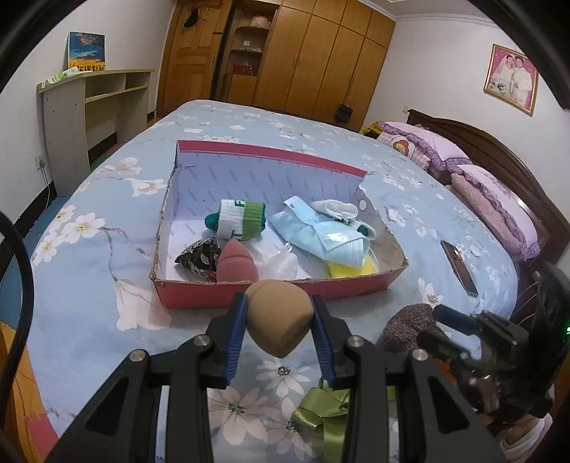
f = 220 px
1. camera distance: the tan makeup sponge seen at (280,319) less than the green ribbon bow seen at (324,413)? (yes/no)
yes
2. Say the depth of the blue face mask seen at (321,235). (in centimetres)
24.8 centimetres
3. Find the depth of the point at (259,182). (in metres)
0.294 metres
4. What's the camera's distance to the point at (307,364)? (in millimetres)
173 millimetres
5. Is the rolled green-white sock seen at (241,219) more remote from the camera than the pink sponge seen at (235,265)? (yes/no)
yes
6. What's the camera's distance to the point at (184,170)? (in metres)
0.248 metres
